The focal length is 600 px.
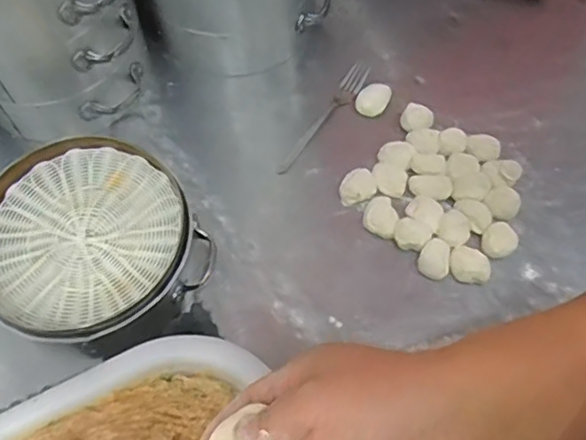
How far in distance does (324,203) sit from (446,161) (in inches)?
5.22

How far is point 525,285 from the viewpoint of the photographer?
0.57 meters

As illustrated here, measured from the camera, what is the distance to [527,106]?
662 millimetres

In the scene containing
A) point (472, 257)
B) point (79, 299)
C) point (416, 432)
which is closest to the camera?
point (416, 432)

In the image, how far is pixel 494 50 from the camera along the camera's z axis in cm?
69.5

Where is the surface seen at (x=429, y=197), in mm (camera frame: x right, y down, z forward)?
(137, -23, 601)

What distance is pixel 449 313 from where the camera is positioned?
21.90 inches

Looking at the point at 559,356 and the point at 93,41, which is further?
the point at 93,41

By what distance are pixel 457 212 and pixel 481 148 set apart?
8.4 centimetres

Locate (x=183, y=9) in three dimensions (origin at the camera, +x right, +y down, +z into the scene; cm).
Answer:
(-11.3, -21.8, 62.3)

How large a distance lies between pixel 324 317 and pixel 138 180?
21.6cm

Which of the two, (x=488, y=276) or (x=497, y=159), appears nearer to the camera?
(x=488, y=276)

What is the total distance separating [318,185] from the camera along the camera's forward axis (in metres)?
0.62

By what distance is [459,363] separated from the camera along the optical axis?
0.28 m

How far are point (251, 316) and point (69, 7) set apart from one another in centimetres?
31.9

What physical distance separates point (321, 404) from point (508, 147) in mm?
444

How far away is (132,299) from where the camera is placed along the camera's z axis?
0.52m

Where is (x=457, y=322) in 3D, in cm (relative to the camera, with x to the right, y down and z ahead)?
(15.1, 9.4, 55.2)

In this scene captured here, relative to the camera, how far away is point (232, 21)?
0.65 meters

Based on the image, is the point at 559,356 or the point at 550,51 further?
the point at 550,51

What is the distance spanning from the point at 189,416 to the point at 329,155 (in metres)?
0.32

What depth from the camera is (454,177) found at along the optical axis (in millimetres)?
605

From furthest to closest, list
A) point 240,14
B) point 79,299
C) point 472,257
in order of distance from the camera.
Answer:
point 240,14, point 472,257, point 79,299
